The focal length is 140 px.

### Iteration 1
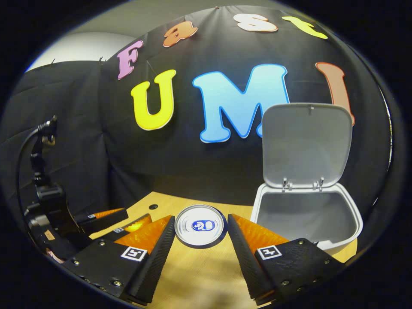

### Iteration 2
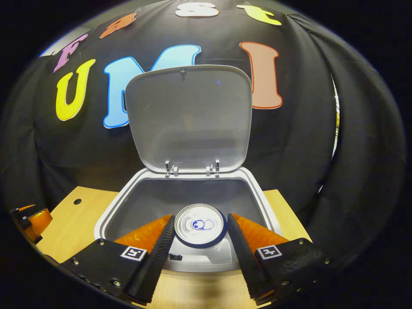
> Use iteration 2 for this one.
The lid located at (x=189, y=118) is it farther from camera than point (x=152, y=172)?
no
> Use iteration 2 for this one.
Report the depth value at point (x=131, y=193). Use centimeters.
19.4 cm
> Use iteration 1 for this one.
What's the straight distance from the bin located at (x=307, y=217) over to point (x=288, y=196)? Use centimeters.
12.7 cm
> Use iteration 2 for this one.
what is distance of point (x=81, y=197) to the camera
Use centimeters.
47.1 cm
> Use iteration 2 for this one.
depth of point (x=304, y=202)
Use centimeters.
59.6 cm
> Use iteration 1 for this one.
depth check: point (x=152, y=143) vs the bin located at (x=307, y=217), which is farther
point (x=152, y=143)
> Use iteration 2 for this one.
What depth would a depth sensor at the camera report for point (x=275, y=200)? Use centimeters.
54.1 cm
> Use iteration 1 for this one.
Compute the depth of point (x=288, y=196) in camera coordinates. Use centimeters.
26.0 cm
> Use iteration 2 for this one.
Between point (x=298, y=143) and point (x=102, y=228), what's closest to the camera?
point (x=102, y=228)
